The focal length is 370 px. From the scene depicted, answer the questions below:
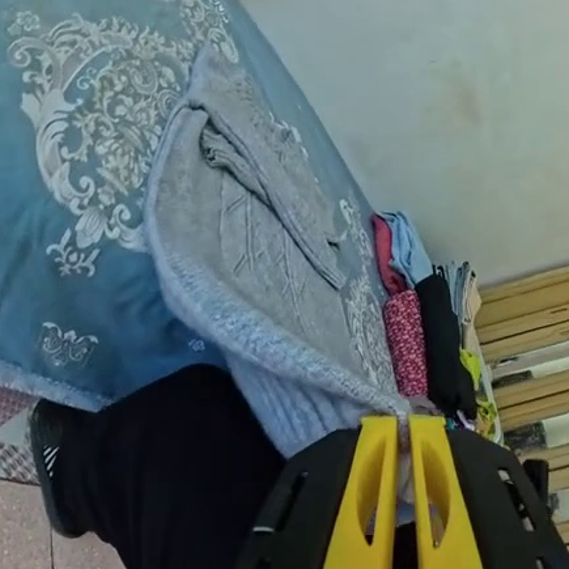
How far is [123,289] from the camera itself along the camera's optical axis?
0.460m

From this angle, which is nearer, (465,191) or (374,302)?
(374,302)

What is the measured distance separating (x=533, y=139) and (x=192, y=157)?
1.552 m

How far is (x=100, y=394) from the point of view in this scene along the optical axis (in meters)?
0.626

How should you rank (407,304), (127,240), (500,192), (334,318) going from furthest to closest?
1. (500,192)
2. (407,304)
3. (334,318)
4. (127,240)

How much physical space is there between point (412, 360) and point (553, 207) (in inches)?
54.80

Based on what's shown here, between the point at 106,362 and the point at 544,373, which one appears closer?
the point at 106,362

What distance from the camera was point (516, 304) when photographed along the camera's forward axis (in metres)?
2.013

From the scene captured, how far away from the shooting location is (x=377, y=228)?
157.5 cm

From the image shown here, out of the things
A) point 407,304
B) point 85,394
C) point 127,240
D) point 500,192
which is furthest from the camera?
point 500,192

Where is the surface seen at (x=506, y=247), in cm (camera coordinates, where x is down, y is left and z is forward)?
(-30.1, -127.3, 196.9)

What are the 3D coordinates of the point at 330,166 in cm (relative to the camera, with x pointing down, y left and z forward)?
(-42.6, -14.1, 134.3)

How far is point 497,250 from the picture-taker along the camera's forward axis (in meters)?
1.984

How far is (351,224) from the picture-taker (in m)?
1.329

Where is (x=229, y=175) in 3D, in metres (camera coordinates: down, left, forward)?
(-0.191, 0.100, 0.666)

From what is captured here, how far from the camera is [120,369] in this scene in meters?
0.583

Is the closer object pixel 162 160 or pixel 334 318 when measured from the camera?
pixel 162 160

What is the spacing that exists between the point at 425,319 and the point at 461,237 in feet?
3.253

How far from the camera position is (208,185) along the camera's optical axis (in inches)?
23.37

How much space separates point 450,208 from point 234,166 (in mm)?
1447

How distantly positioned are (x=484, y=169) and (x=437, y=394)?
1169mm

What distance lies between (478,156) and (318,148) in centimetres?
78.2

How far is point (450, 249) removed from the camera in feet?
6.567
